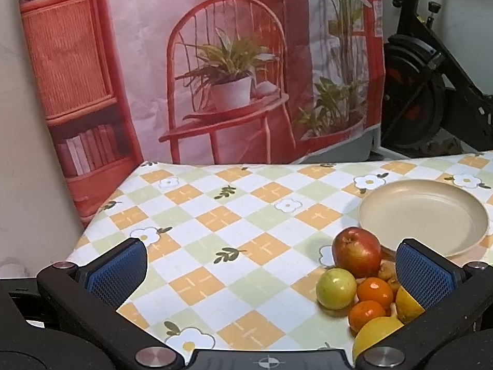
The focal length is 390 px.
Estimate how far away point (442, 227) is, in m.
0.521
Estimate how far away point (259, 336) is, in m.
0.392
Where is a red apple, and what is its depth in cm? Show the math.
Location: (357, 250)
Endpoints: (347, 270), (369, 231)
Apparent size = sqrt((369 - 347)^2 + (270 - 231)^2) = 45 px
True size ≈ 5.4 cm
Distance from the camera = focal length * true size / apparent size = 390 * 5.4 / 45 = 46.8 cm
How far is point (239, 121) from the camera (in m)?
1.181
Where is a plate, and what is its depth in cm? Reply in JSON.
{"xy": [423, 215], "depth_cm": 55.0}
